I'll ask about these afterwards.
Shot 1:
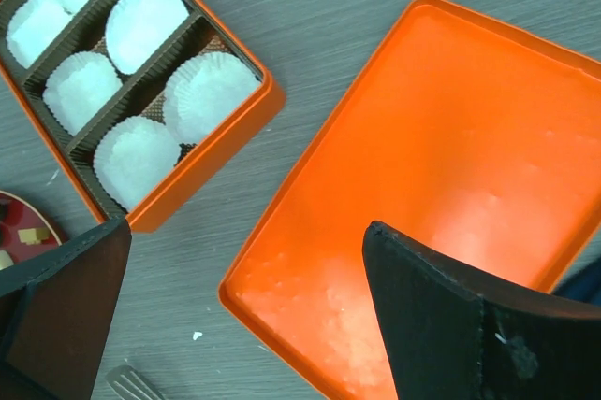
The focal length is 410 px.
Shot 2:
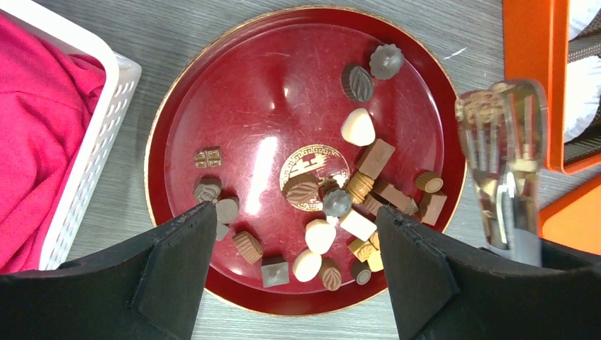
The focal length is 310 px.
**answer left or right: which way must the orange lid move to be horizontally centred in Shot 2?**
left

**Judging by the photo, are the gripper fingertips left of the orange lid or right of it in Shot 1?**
left

